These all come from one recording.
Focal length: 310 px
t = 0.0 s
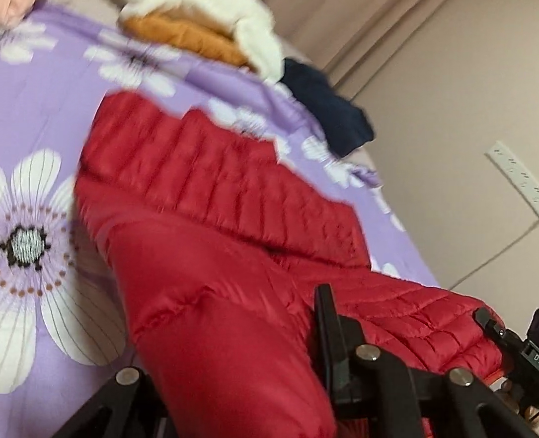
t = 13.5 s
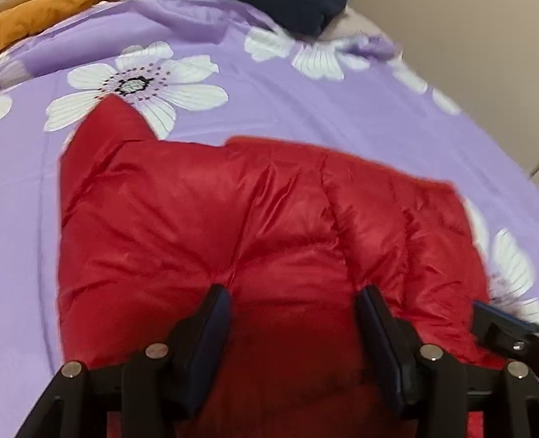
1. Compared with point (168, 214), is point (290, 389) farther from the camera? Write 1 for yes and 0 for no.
0
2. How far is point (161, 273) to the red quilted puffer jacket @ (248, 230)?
4.2 centimeters
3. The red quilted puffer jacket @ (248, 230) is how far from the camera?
12.8 centimeters
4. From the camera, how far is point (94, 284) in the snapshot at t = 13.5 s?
11.2 centimeters
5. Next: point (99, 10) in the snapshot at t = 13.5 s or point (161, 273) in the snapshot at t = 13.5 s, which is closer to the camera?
point (161, 273) in the snapshot at t = 13.5 s
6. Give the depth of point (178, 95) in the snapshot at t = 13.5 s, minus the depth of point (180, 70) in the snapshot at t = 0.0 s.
-26.4 centimeters
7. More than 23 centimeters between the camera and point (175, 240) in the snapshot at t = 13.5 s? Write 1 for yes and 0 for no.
0
